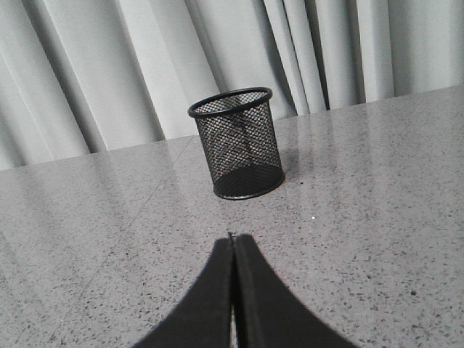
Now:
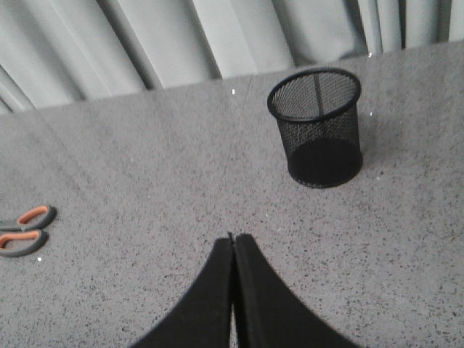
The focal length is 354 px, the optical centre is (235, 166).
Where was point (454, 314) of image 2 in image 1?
[368, 277]
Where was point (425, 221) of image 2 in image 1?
[340, 211]
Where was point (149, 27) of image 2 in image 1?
[97, 91]
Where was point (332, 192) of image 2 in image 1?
[253, 200]
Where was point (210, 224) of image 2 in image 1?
[122, 238]
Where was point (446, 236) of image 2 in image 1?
[360, 219]
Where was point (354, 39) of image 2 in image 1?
[286, 108]
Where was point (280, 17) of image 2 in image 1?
[219, 86]
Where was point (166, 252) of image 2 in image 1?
[63, 266]
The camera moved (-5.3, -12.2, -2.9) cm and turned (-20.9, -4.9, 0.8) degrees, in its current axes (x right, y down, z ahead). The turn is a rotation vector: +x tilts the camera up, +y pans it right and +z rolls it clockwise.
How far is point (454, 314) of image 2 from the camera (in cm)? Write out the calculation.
In image 1: (368, 277)
Lens distortion: small
With the camera's turn undone = (368, 277) rotated by (20.9, 4.9, -0.8) degrees = (398, 144)
Shift in y = 144 - 314 = -170 px
Pixels from centre = 144 - 166 = -22 px
Depth = (focal length * move down - pixels from centre * move ahead) / shift = (354 * (-12.2) - (-22) * (-2.9)) / (-170) = (-4318.8 - 63.8) / (-170) = -4382.6 / (-170) = 25.8 cm
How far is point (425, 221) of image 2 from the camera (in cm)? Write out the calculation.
In image 1: (340, 211)
Lens distortion: small
With the camera's turn undone = (340, 211) rotated by (20.9, 4.9, -0.8) degrees = (377, 77)
Shift in y = 77 - 221 = -144 px
Pixels from centre = 77 - 166 = -89 px
Depth = (focal length * move down - pixels from centre * move ahead) / shift = (354 * (-12.2) - (-89) * (-2.9)) / (-144) = (-4318.8 - 258.1) / (-144) = -4576.9 / (-144) = 31.8 cm
